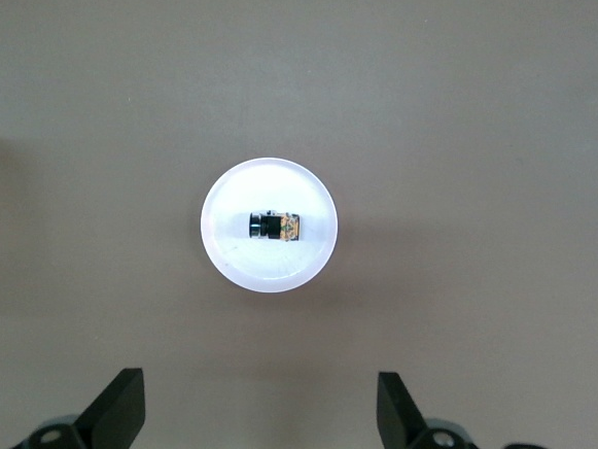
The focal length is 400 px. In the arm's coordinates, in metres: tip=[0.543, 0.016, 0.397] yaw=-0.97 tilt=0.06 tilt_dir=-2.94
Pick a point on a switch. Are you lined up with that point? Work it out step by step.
Switch: at (275, 227)
Going straight down, the gripper lands at: (286, 233)
Gap right in the picture ≈ -0.014 m
Gap up in the picture ≈ 0.010 m
Picture right, in the arm's axes = (cos(yaw), sin(yaw)) = (cos(-0.97), sin(-0.97)) = (0.565, -0.825)
Picture up, in the arm's axes = (-sin(yaw), cos(yaw)) = (0.825, 0.565)
Move = gap right * picture right + gap up * picture up = -0.014 * (0.565, -0.825) + 0.010 * (0.825, 0.565) = (0.000, 0.017) m
Target = tip + move = (0.543, 0.016) + (0.000, 0.017) = (0.543, 0.033) m
Length of the move = sqrt(0.000^2 + 0.017^2) = 0.017 m
Lined up (within 0.02 m)? 0.017 < 0.02, so yes
